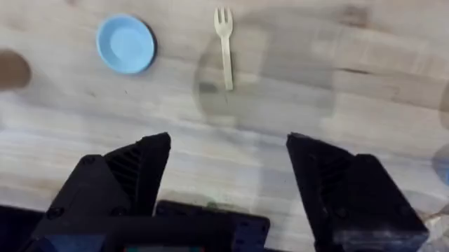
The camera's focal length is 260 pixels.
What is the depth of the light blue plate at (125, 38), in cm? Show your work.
True size: about 7.7 cm
Edge pixels: (126, 15), (126, 73)
Size in the image = 73 - 15 = 58 px
Distance from the camera = focal length * true size / size in the image = 260 * 7.7 / 58 = 34.5 cm
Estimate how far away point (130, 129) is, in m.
0.402
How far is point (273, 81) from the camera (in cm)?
37.5
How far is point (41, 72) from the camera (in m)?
0.374
